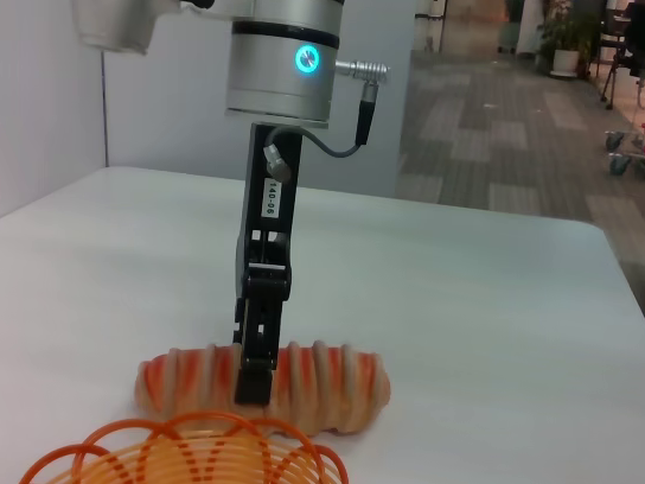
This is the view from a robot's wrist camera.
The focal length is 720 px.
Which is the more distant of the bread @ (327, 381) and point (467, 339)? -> point (467, 339)
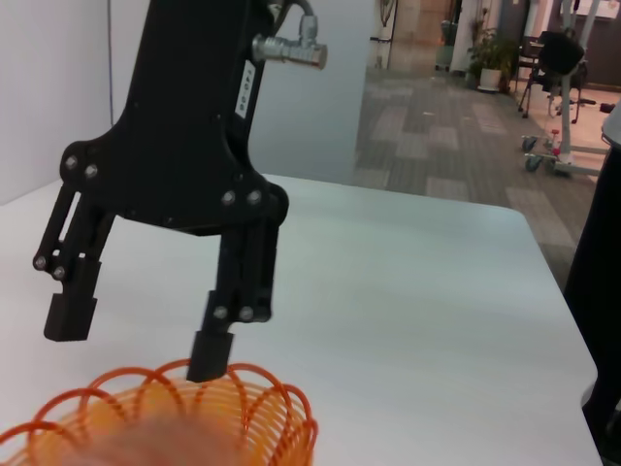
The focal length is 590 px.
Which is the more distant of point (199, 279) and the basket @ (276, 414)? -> point (199, 279)
